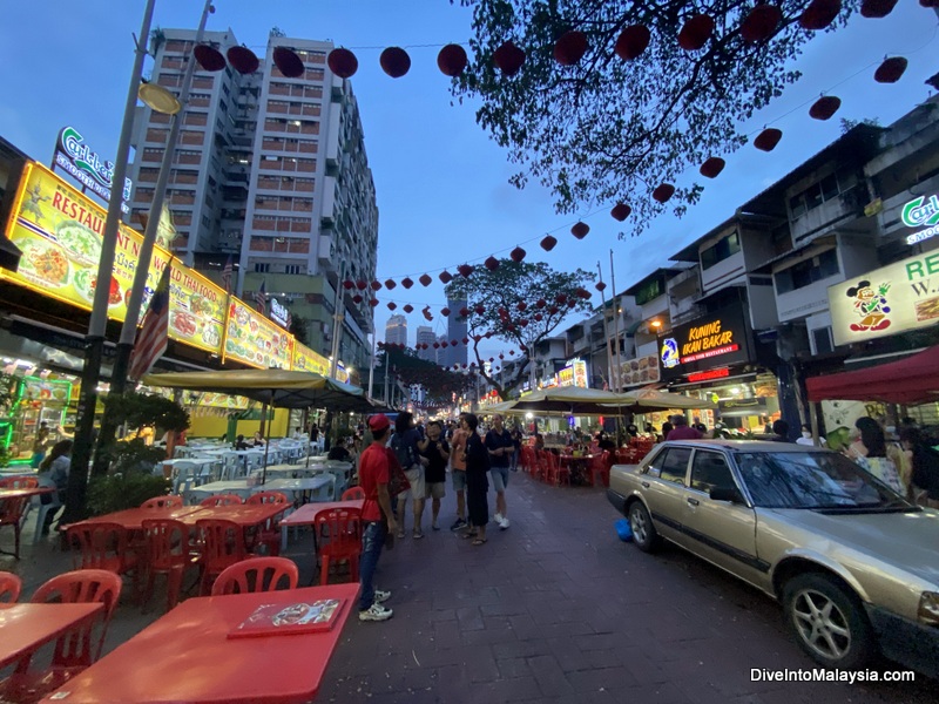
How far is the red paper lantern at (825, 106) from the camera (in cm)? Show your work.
Opposite edges: (809, 108), (839, 108)
Actual span ≈ 31.9 cm
Span in the image = 839 - 809 = 30 px
Focal length ≈ 410 px
Distance = focal length × actual span / span in the image = 410 × 31.9 / 30 = 436.0 cm
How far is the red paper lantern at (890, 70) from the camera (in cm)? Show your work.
Opposite edges: (875, 70), (906, 70)
Actual span ≈ 30.0 cm
Span in the image = 906 - 875 = 31 px
Distance = focal length × actual span / span in the image = 410 × 30.0 / 31 = 396.8 cm
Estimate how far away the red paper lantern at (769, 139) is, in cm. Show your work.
Opposite edges: (754, 139), (781, 139)
Actual span ≈ 31.5 cm
Span in the image = 781 - 754 = 27 px
Distance = focal length × actual span / span in the image = 410 × 31.5 / 27 = 478.3 cm
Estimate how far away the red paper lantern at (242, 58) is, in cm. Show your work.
Opposite edges: (227, 60), (259, 60)
Actual span ≈ 34.1 cm
Span in the image = 259 - 227 = 32 px
Distance = focal length × actual span / span in the image = 410 × 34.1 / 32 = 436.9 cm
